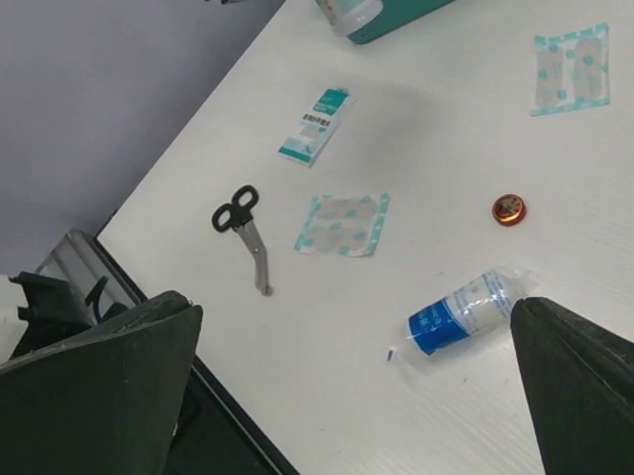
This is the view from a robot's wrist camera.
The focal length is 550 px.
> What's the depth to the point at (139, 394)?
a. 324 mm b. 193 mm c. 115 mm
c. 115 mm
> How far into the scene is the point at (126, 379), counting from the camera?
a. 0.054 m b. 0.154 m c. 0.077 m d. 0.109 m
d. 0.109 m
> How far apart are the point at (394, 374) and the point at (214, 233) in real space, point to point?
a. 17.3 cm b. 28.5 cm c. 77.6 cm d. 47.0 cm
b. 28.5 cm
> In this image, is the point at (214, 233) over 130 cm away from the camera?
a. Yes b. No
b. No
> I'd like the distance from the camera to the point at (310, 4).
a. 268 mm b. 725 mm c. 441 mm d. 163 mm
b. 725 mm
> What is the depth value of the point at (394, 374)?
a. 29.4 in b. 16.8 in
b. 16.8 in
